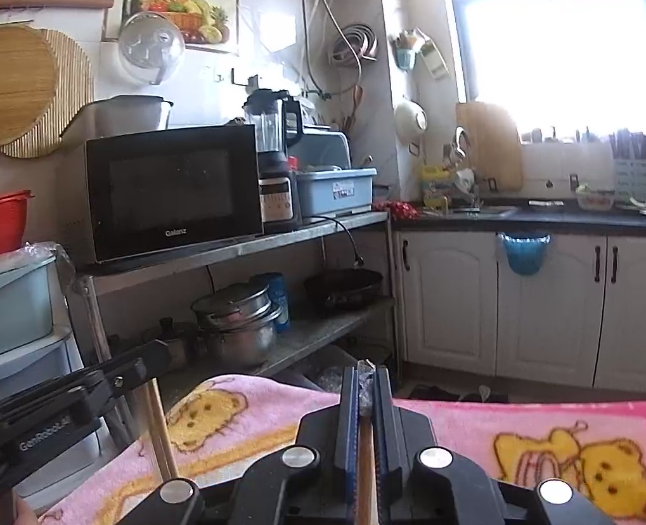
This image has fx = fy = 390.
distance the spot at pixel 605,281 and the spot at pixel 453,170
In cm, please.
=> 86.4
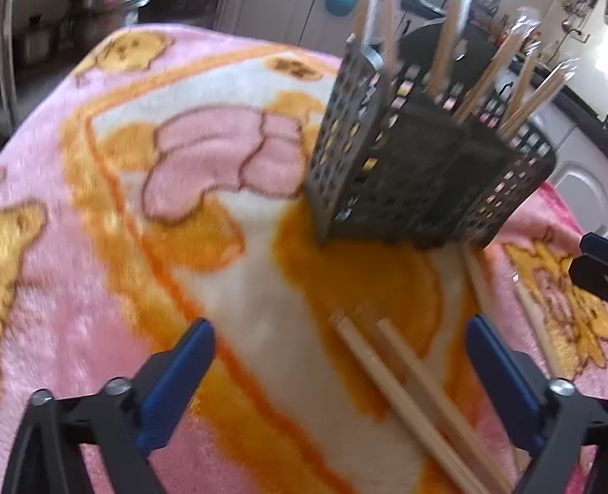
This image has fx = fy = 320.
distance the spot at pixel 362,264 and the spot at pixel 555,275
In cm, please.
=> 25.8
